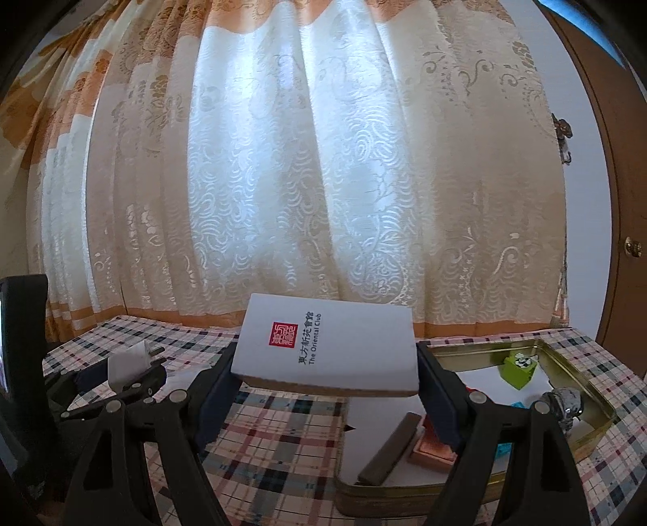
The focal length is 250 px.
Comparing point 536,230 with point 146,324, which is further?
point 146,324

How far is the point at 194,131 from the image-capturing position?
0.36m

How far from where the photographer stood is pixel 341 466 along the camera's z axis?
172mm

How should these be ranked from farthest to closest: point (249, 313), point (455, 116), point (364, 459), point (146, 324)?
point (146, 324), point (455, 116), point (364, 459), point (249, 313)

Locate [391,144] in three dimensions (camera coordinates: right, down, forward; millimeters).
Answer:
(100, -206, 332)

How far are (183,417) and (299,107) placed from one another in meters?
0.43

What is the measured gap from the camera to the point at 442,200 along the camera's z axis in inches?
14.24

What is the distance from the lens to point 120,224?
458mm

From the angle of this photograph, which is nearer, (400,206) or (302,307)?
(302,307)

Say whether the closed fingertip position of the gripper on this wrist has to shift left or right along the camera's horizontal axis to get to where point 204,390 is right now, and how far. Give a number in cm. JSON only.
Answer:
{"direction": "left", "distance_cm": 4.4}

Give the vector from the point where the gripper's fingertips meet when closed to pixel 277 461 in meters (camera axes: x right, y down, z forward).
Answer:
(-0.047, 0.134, 0.055)

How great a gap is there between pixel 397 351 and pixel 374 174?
0.33 m

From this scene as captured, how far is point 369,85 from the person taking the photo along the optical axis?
310mm

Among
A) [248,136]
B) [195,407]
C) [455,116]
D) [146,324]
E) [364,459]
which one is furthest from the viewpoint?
[146,324]

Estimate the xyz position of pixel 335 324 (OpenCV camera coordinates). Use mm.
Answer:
(4, 19, 104)

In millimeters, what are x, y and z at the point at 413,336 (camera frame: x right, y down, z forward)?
(38, 25, 101)

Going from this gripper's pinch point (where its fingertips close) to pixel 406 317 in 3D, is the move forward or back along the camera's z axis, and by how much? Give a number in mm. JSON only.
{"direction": "back", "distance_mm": 23}

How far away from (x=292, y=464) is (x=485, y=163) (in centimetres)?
48.3

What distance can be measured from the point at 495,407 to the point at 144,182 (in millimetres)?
645

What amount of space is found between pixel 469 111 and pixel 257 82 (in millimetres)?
404

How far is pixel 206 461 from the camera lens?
0.561 feet

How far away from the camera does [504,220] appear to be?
332mm

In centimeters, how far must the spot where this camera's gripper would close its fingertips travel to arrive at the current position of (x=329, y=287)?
29.5

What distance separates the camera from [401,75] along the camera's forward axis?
0.33 m

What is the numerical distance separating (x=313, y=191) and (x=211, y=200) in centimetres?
19.8

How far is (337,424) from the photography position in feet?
0.78

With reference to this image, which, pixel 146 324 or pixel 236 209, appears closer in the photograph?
pixel 236 209
